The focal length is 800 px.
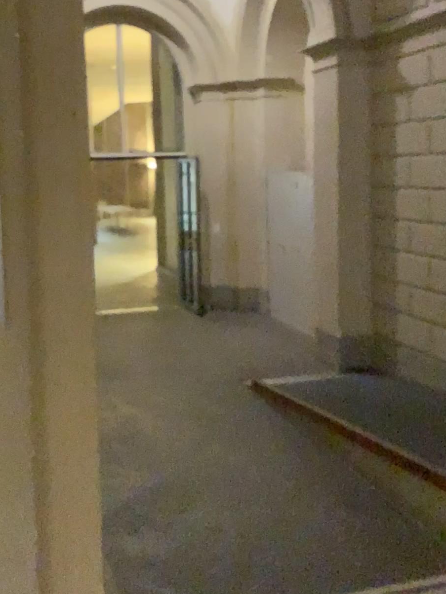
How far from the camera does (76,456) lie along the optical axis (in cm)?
223

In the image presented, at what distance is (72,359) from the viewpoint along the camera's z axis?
7.15 feet

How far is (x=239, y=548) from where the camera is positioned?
4246mm

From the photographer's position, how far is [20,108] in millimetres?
1998

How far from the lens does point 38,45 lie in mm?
2042

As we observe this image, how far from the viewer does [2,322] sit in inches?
77.6

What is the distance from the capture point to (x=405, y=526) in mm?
4398

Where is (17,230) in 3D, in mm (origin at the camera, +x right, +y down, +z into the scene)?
(-513, -167, 1986)

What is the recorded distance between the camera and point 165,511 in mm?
4782

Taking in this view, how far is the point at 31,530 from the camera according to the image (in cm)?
209
